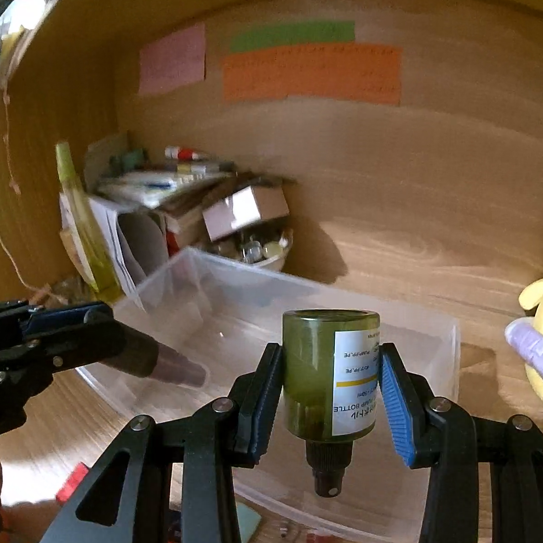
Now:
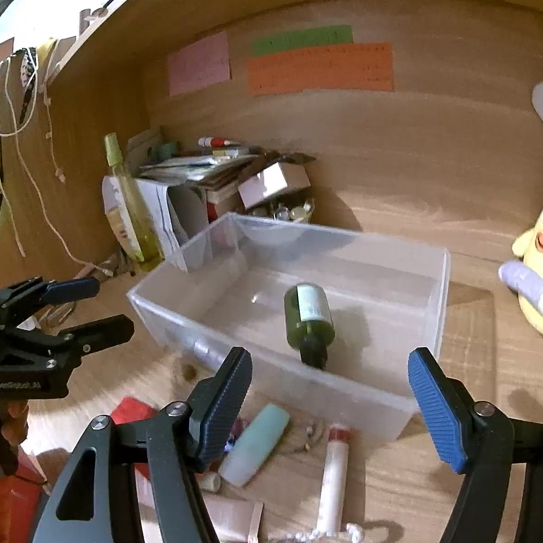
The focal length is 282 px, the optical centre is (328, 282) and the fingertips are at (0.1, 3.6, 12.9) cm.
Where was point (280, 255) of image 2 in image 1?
[249, 297]
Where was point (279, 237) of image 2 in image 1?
[246, 279]
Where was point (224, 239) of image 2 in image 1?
[186, 276]
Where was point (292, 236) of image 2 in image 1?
[262, 280]
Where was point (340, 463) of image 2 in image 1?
out of view
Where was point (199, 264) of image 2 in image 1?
[159, 302]
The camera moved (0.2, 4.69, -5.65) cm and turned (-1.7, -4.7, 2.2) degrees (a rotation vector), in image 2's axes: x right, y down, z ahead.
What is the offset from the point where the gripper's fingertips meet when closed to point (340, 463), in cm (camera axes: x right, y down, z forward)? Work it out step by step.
In image 1: out of view, so can't triangulate
Depth: about 16.3 cm
Right of the camera: about 0.8 cm
Down from the camera: about 12.3 cm
From the fingertips = (right, down, depth) - fingertips = (0.8, 12.3, 16.3) - (0.1, 3.6, 12.9) = (0.7, 8.7, 3.4) cm
Between the fingers? no
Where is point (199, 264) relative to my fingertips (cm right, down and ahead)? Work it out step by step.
In image 1: (159, 302)
Lens distortion: too large to triangulate
Depth: about 28.8 cm
Right of the camera: about -14.2 cm
Down from the camera: about -2.0 cm
From the fingertips = (right, down, depth) - fingertips = (-14.2, -2.0, 28.8) - (0.1, 3.6, 12.9) = (-14.3, -5.6, 15.9) cm
Between the fingers? no
